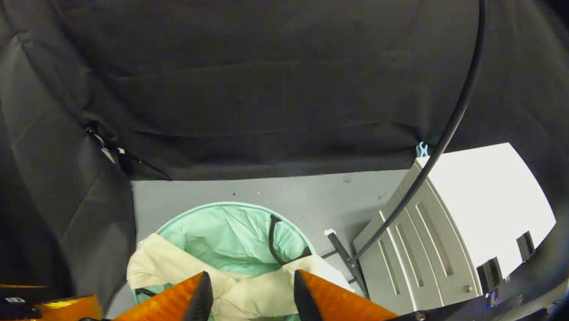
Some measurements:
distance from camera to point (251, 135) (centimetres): 83.8
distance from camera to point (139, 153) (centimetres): 80.3
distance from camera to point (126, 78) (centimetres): 58.0
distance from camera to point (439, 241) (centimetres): 37.9
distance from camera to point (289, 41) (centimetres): 61.5
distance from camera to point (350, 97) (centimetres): 79.1
